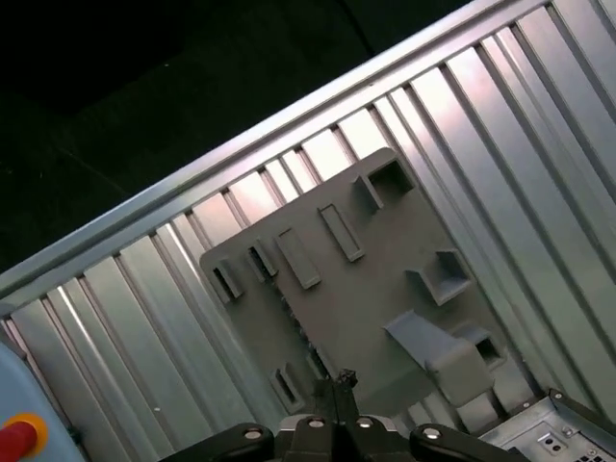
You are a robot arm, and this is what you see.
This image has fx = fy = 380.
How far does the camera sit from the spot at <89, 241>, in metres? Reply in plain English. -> Around 0.357 meters.
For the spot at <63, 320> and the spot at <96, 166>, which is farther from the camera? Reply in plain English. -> the spot at <96, 166>
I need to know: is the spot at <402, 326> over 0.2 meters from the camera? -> Yes
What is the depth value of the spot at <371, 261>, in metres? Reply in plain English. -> Close to 0.351 meters.
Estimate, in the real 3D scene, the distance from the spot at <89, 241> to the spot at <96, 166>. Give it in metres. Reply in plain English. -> It's about 0.955 meters.
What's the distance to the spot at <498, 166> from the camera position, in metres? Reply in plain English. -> 0.360 meters, roughly.
